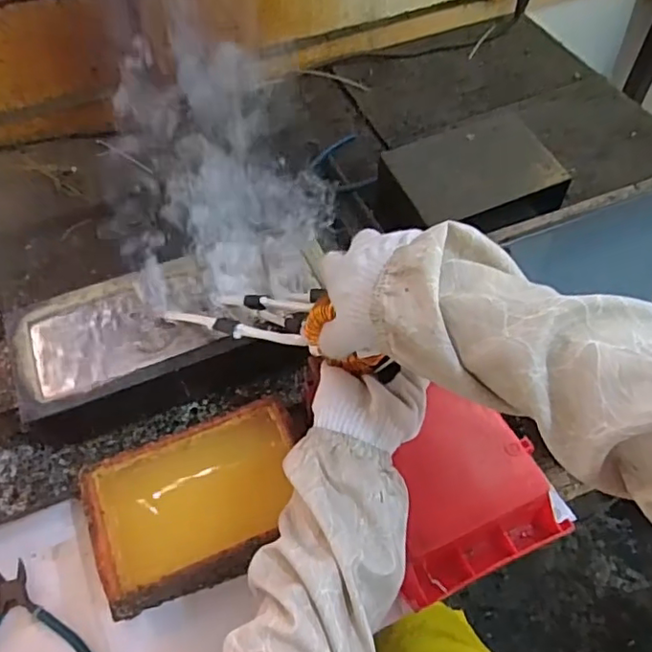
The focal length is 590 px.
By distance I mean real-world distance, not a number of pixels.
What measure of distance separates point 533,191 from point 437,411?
379 millimetres

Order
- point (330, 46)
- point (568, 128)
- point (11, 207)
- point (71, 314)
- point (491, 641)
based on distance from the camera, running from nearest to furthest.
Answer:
1. point (71, 314)
2. point (11, 207)
3. point (568, 128)
4. point (330, 46)
5. point (491, 641)

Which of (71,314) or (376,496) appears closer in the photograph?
(376,496)

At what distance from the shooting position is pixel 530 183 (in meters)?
0.74

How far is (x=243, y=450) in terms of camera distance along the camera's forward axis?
1.849ft

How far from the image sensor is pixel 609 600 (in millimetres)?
1220

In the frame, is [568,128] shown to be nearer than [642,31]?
Yes

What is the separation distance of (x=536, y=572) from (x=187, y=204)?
3.543ft

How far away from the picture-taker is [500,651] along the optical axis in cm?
121.1

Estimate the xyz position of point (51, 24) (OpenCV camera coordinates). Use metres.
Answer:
(-0.381, -0.417, 0.843)

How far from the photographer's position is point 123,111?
0.72 metres

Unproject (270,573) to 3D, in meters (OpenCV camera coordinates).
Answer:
(-0.036, 0.162, 0.376)

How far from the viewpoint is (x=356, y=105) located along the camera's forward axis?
3.248 feet

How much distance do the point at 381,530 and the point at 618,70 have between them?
52.49 inches

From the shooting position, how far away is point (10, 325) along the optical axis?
2.008 ft

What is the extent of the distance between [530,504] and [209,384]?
1.169 feet

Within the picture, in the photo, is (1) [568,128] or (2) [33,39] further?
(1) [568,128]

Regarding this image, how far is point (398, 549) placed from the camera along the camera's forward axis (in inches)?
16.14

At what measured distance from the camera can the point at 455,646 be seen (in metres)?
0.60

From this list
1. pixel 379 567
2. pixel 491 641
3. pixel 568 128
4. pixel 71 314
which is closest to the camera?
pixel 379 567

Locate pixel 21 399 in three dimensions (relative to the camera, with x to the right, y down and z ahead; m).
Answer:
(-0.290, 0.071, 0.560)

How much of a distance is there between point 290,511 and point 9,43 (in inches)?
31.33

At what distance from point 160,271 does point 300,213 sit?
165mm
